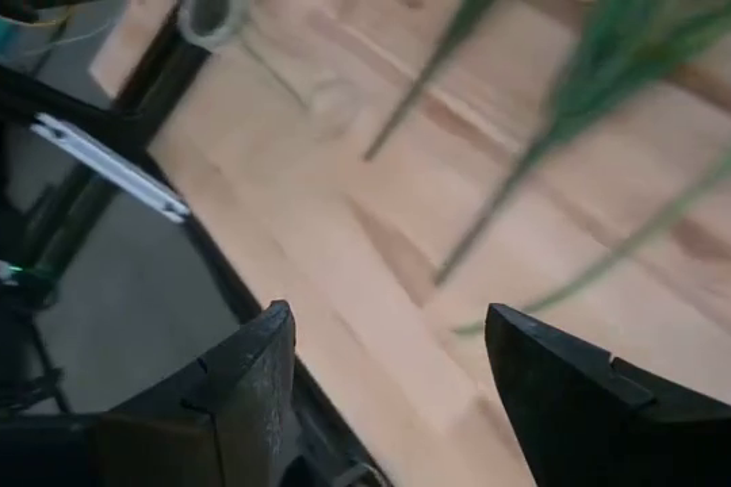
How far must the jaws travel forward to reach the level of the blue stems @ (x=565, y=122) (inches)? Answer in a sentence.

Depth-wise, along the approach, the blue stems @ (x=565, y=122) lies in front of the fingers by 7.5 in.

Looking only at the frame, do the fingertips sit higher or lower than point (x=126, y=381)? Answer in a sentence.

The fingertips are higher in the frame.

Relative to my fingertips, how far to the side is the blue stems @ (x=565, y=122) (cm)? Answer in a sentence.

The TCP must translate sideways to align with the blue stems @ (x=565, y=122), by 12.1 cm right.

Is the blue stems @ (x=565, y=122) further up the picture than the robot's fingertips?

Yes.

